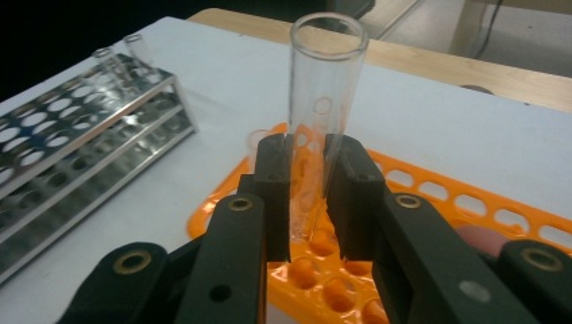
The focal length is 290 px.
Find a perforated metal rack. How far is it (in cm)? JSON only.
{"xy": [88, 134], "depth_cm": 23.7}
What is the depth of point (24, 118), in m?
0.26
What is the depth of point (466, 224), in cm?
17.0
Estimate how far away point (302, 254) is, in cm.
17.3
